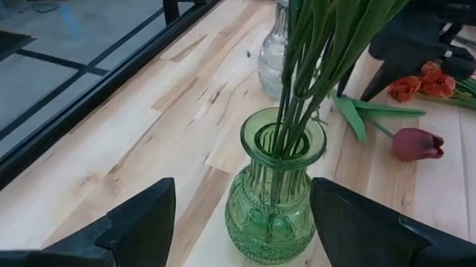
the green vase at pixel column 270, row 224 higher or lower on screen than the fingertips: lower
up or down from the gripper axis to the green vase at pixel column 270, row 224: down
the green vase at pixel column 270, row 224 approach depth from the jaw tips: 8.0 cm
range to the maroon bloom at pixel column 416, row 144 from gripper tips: 27.6 cm
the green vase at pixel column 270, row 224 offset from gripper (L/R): 2.8 cm to the right
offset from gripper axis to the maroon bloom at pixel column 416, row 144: 19.7 cm to the right, then 5.0 cm down
